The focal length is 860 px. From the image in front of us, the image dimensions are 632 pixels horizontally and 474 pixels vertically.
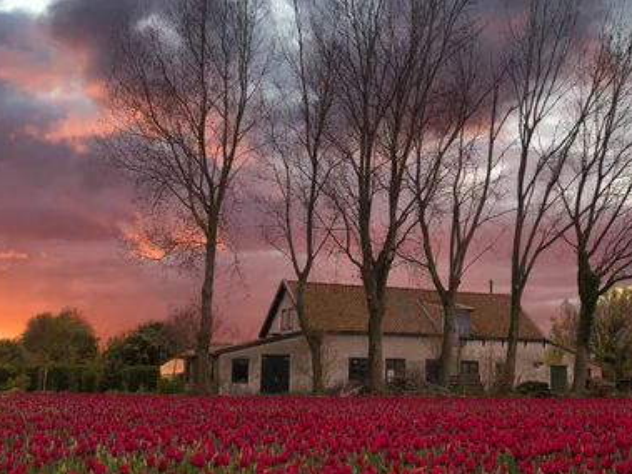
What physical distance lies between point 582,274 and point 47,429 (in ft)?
111

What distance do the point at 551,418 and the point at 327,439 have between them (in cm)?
580

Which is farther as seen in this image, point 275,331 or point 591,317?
point 275,331

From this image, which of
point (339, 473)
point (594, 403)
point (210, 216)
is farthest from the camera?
point (210, 216)

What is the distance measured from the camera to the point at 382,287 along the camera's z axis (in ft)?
123

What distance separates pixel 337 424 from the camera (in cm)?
1195

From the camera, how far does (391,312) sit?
6989 centimetres

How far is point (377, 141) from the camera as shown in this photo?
37.4m

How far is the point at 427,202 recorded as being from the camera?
124 ft

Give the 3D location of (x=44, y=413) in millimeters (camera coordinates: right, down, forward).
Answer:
(-5028, 3259, 16549)

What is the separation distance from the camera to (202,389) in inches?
1520

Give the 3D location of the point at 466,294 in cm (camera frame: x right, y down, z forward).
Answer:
(1358, 521, 7698)

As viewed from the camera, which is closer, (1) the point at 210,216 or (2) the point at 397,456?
(2) the point at 397,456

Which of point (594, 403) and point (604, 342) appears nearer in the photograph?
point (594, 403)

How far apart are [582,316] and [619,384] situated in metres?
9.28

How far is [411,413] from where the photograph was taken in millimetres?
16033

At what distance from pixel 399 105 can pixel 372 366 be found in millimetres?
11095

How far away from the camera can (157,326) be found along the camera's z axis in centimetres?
7509

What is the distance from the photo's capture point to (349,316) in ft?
222

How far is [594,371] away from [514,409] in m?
61.9

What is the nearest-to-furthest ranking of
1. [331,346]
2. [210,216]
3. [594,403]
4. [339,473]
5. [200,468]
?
[339,473] < [200,468] < [594,403] < [210,216] < [331,346]

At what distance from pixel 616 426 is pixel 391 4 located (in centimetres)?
2755

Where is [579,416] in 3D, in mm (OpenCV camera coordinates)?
(4674, 3185, 15038)
